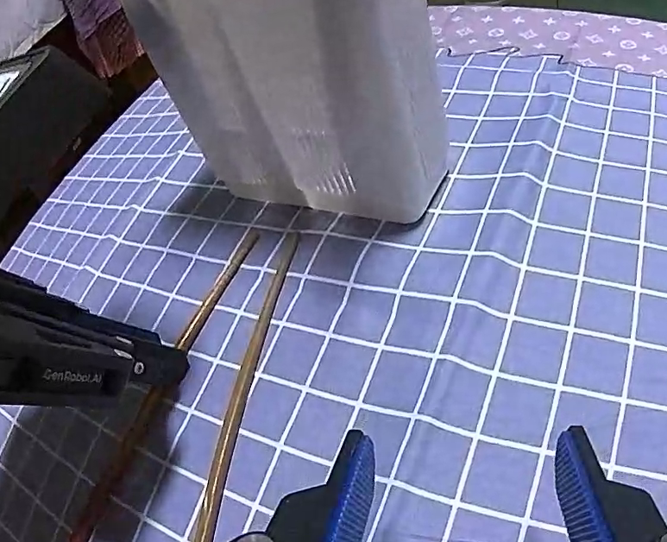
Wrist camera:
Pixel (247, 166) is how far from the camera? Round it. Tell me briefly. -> Pixel (247, 166) is at a depth of 29 centimeters.
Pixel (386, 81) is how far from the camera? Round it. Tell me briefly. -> Pixel (386, 81) is at a depth of 20 centimeters.
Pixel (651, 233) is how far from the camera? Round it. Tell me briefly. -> Pixel (651, 233) is at a depth of 22 centimeters.
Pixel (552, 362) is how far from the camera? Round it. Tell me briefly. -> Pixel (552, 362) is at a depth of 20 centimeters.
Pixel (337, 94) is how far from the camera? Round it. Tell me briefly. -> Pixel (337, 94) is at a depth of 21 centimeters.
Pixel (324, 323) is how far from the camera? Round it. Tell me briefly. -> Pixel (324, 323) is at a depth of 25 centimeters.
